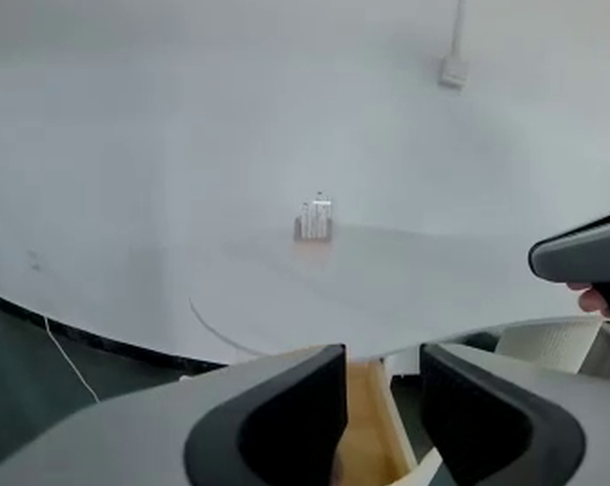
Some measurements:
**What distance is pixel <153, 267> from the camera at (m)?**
1.11

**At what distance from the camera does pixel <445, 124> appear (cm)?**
80

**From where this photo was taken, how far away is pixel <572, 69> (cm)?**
63

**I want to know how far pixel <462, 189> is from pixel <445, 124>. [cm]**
25

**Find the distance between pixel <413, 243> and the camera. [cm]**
83

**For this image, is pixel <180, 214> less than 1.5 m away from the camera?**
Yes.

